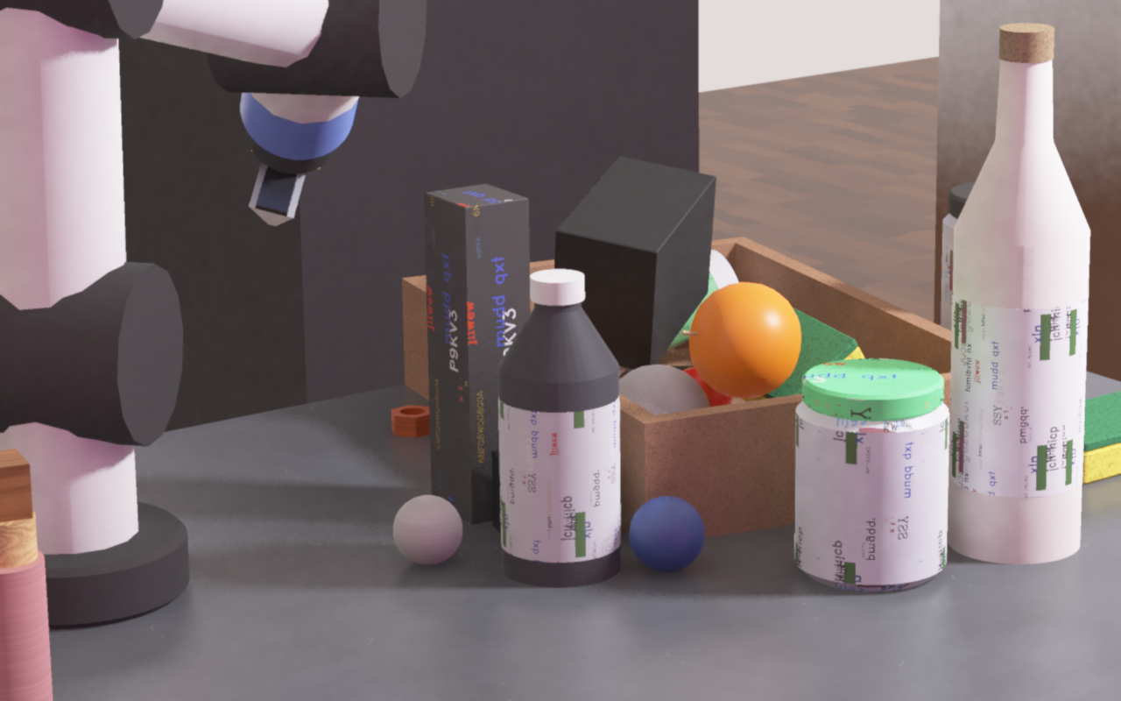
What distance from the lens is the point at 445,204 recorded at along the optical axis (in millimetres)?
1872

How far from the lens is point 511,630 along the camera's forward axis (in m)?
1.73

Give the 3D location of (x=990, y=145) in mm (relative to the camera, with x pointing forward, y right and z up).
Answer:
(4103, 549, 261)

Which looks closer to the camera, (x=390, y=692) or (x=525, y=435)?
(x=390, y=692)

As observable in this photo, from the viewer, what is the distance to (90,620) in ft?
5.71

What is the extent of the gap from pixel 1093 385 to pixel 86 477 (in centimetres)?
74.9

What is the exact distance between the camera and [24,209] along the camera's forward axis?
67.33 inches

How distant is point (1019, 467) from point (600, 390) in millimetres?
243

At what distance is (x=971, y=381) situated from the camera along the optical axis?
1.81 meters

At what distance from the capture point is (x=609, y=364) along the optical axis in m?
1.78

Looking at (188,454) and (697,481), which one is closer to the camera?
(697,481)

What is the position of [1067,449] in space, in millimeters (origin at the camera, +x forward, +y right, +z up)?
(1816, 287, -56)

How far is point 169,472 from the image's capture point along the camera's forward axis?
2.01 metres

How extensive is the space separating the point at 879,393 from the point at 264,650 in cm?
36.2

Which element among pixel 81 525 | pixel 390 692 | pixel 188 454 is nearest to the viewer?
pixel 390 692

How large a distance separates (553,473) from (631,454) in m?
0.10

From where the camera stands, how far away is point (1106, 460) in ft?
6.46
